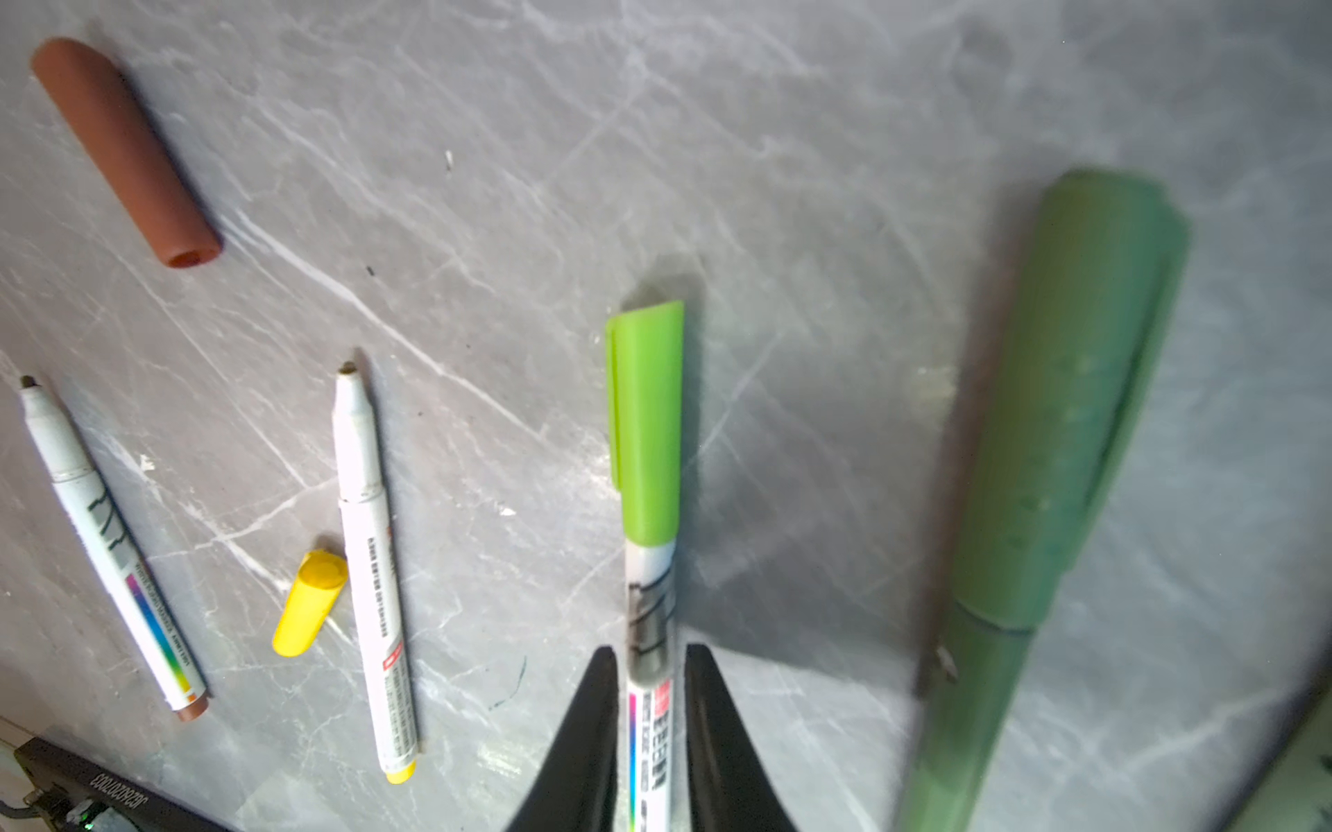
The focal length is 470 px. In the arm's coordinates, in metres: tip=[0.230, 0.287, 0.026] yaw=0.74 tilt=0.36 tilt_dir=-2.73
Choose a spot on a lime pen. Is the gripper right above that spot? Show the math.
Lime pen: pixel (649, 576)
Where the gripper would land: (649, 661)
Error right in the picture ≈ 0.000 m
Error up in the picture ≈ 0.019 m
Picture right, in the arm's axes = (cos(yaw), sin(yaw)) = (cos(0.74), sin(0.74)) = (0.738, 0.674)
Picture up, in the arm's axes = (-sin(yaw), cos(yaw)) = (-0.674, 0.738)
Move = error right × picture right + error up × picture up = 0.000 × (0.738, 0.674) + 0.019 × (-0.674, 0.738) = (-0.013, 0.014) m
New position = tip + move = (0.230, 0.287) + (-0.013, 0.014) = (0.217, 0.301) m
Length of the move = √((-0.013)² + 0.014²) = 0.019 m
Lined up (within 0.02 m)? 0.019 < 0.02, so yes
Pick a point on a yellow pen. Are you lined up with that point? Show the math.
Yellow pen: pixel (372, 562)
Where the gripper would land: (649, 661)
Error right in the picture ≈ -0.074 m
Error up in the picture ≈ 0.003 m
Picture right, in the arm's axes = (cos(yaw), sin(yaw)) = (cos(0.74), sin(0.74)) = (0.738, 0.674)
Picture up, in the arm's axes = (-sin(yaw), cos(yaw)) = (-0.674, 0.738)
Move = error right × picture right + error up × picture up = -0.074 × (0.738, 0.674) + 0.003 × (-0.674, 0.738) = (-0.057, -0.048) m
New position = tip + move = (0.230, 0.287) + (-0.057, -0.048) = (0.173, 0.239) m
Length of the move = √((-0.057)² + (-0.048)²) = 0.075 m
Lined up (within 0.02 m)? 0.075 ≥ 0.02, so no
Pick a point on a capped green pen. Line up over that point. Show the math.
Capped green pen: pixel (1060, 469)
Where the gripper would land: (649, 661)
Error right in the picture ≈ 0.058 m
Error up in the picture ≈ 0.050 m
Picture right, in the arm's axes = (cos(yaw), sin(yaw)) = (cos(0.74), sin(0.74)) = (0.738, 0.674)
Picture up, in the arm's axes = (-sin(yaw), cos(yaw)) = (-0.674, 0.738)
Move = error right × picture right + error up × picture up = 0.058 × (0.738, 0.674) + 0.050 × (-0.674, 0.738) = (0.009, 0.076) m
New position = tip + move = (0.230, 0.287) + (0.009, 0.076) = (0.239, 0.363) m
Length of the move = √(0.009² + 0.076²) = 0.077 m
Lined up before the move (within 0.02 m)? 0.077 ≥ 0.02, so no
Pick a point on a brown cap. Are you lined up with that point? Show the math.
Brown cap: pixel (125, 151)
Where the gripper would land: (649, 661)
Error right in the picture ≈ -0.115 m
Error up in the picture ≈ 0.092 m
Picture right, in the arm's axes = (cos(yaw), sin(yaw)) = (cos(0.74), sin(0.74)) = (0.738, 0.674)
Picture up, in the arm's axes = (-sin(yaw), cos(yaw)) = (-0.674, 0.738)
Move = error right × picture right + error up × picture up = -0.115 × (0.738, 0.674) + 0.092 × (-0.674, 0.738) = (-0.147, -0.010) m
New position = tip + move = (0.230, 0.287) + (-0.147, -0.010) = (0.083, 0.277) m
Length of the move = √((-0.147)² + (-0.010)²) = 0.147 m
Lined up (within 0.02 m)? 0.147 ≥ 0.02, so no
